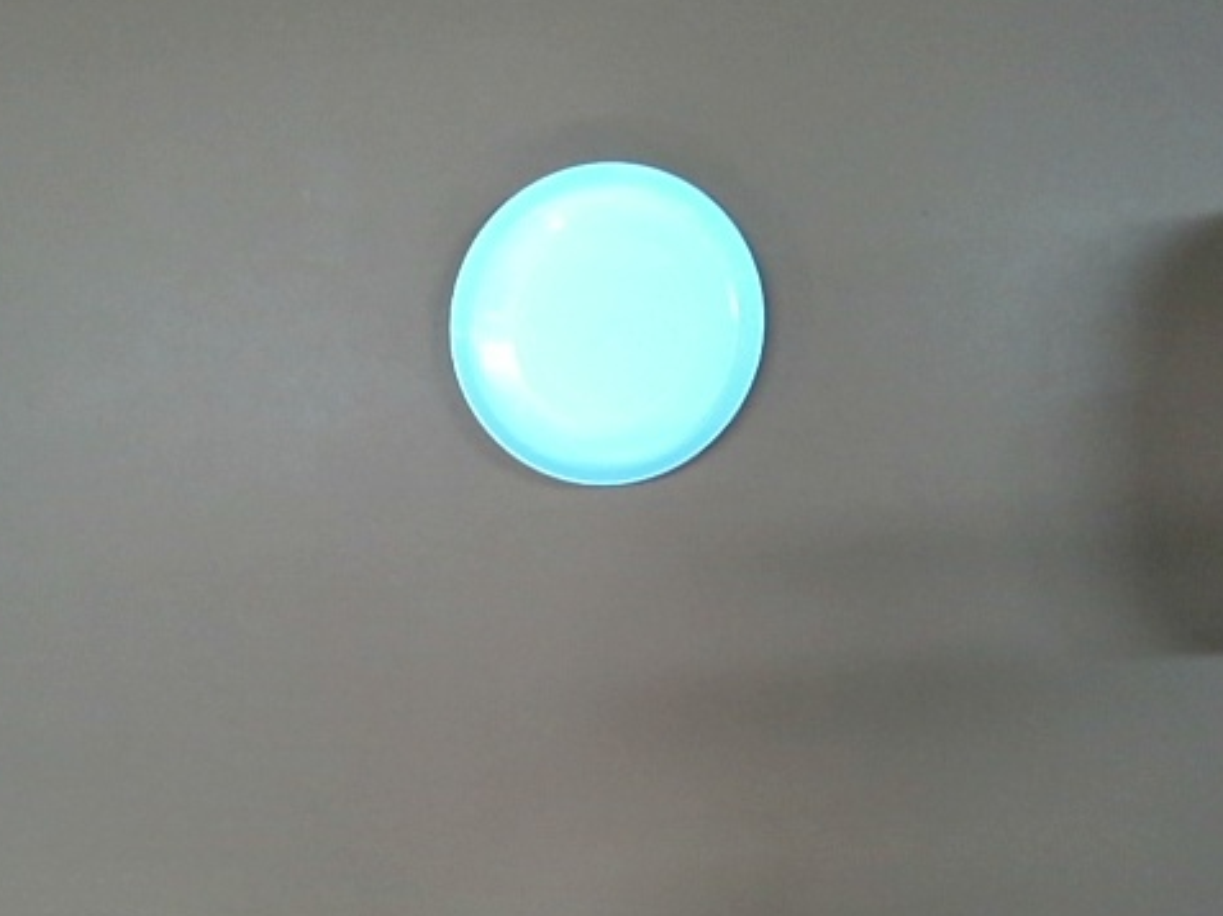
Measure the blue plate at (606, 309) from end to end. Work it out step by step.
True size ≈ 18.5 cm
Endpoints: (494, 438), (720, 211)
Apparent size = √((720 - 494)² + (438 - 211)²) = 320 px
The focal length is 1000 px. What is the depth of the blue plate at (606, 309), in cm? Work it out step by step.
Distance from the camera = focal length × true size / apparent size = 1000 × 18.5 / 320 = 57.8 cm
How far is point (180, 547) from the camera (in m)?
0.651
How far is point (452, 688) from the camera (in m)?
0.650
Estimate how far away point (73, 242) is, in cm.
62.4
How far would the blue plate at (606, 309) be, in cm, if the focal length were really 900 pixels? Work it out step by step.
Distance from the camera = focal length × true size / apparent size = 900 × 18.5 / 320 = 52.0 cm
